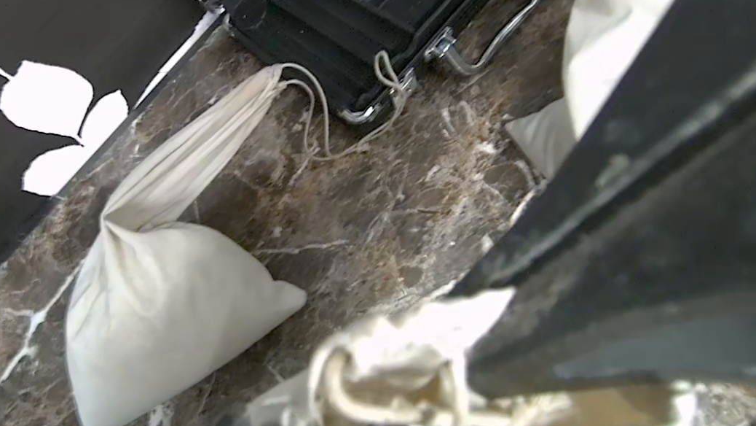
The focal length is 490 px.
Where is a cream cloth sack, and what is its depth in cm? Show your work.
Pixel: (176, 299)
Opposite edges: (125, 178), (248, 345)
Size in pixels = √((248 - 125)² + (345 - 178)²) = 207 px
Real size ≈ 13.6 cm
Distance from the camera = focal length · real size / size in pixels = 490 · 13.6 / 207 = 32.2 cm
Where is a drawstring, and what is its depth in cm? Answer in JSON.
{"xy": [385, 71], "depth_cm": 40.5}
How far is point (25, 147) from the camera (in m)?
0.509
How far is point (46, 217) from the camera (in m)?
0.513
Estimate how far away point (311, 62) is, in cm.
47.6
